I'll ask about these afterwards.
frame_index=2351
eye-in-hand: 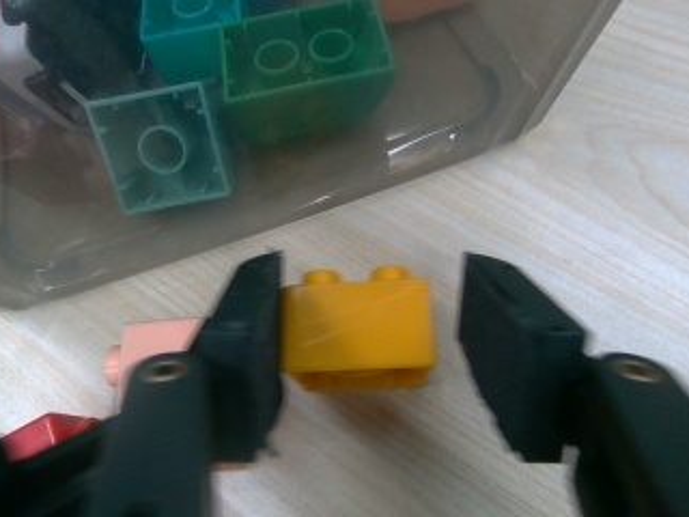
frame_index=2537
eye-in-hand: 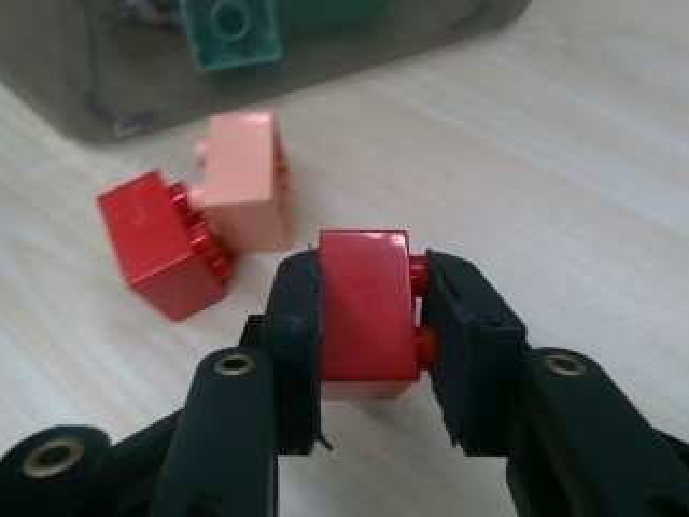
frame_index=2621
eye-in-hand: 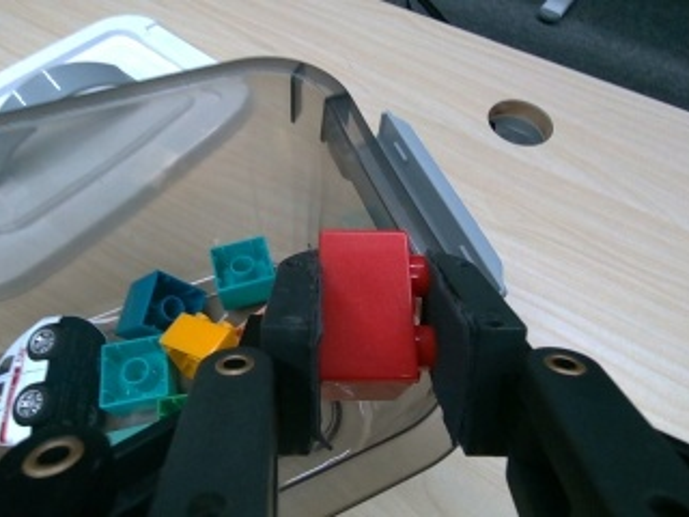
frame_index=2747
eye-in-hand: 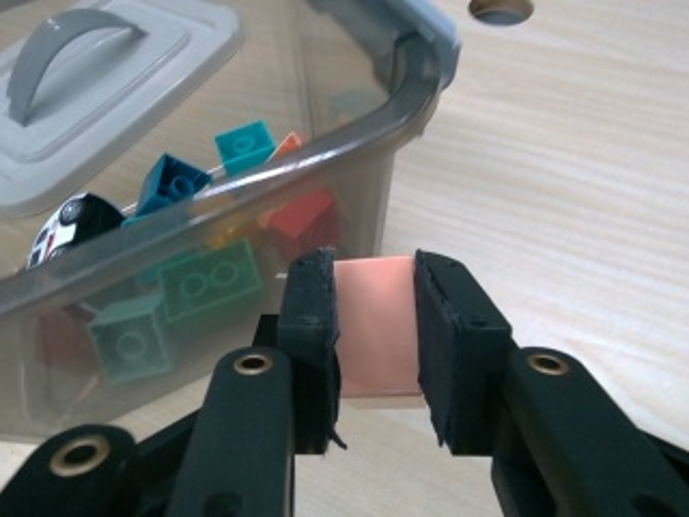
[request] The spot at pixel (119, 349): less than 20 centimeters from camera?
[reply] yep
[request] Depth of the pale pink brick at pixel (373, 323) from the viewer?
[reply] 11.0 centimeters
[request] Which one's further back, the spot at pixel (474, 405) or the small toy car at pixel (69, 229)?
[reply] the small toy car at pixel (69, 229)
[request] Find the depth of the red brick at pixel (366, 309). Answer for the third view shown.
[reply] 9.3 centimeters
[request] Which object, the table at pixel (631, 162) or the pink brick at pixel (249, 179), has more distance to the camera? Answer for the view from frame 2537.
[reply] the table
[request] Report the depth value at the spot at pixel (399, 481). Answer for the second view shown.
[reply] 12.3 centimeters
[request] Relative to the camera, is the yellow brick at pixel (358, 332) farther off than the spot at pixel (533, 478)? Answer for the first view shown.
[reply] nope
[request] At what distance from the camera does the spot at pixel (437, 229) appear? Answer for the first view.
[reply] 14.1 centimeters
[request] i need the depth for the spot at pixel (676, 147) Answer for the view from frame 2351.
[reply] 14.7 centimeters
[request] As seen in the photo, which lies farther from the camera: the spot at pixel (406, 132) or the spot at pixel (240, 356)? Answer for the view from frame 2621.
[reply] the spot at pixel (406, 132)
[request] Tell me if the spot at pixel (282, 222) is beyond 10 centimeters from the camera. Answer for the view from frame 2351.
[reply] yep
